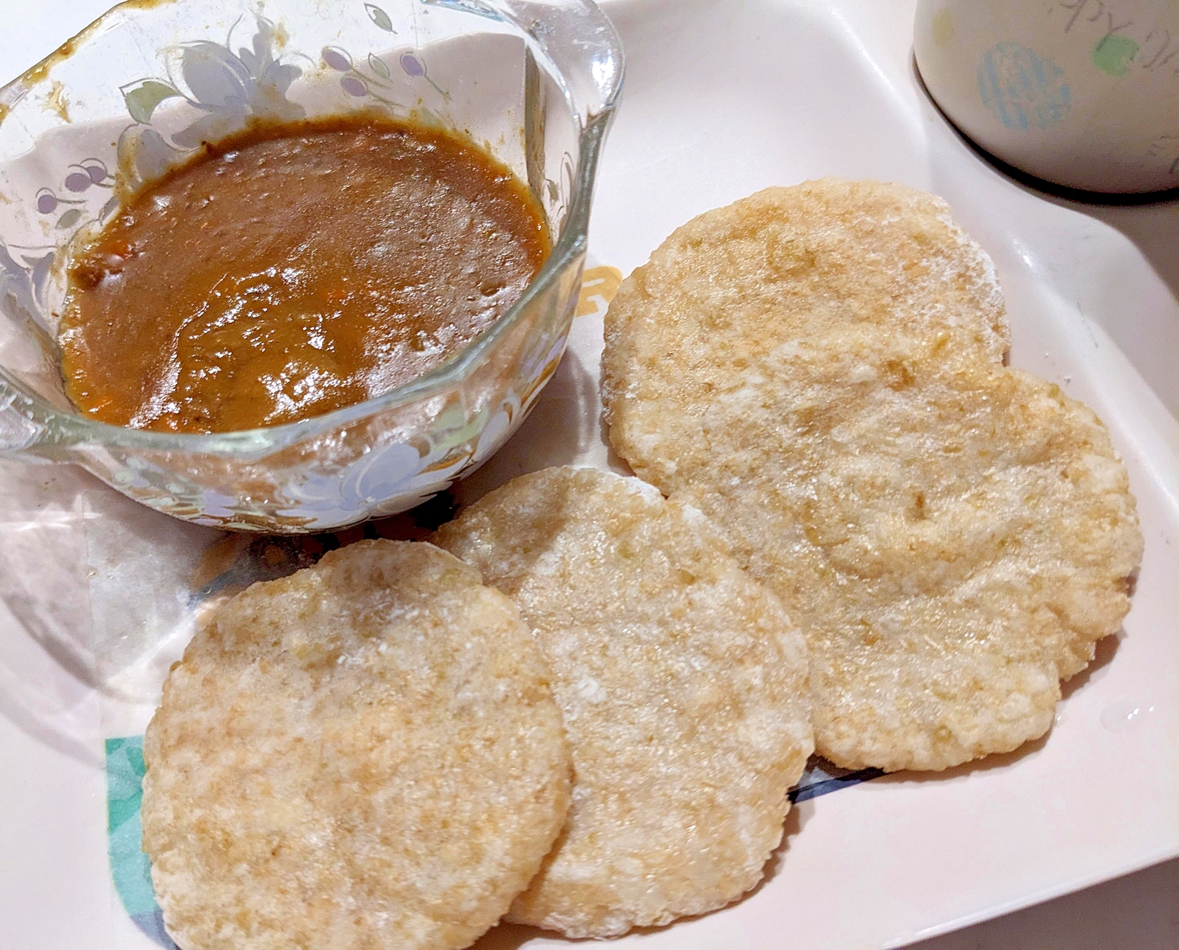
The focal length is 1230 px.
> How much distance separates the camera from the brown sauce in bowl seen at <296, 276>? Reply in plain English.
The camera is separated from the brown sauce in bowl seen at <296, 276> by 0.222m.
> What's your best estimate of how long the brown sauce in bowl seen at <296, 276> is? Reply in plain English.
End to end, the brown sauce in bowl seen at <296, 276> spans about 0.090m.
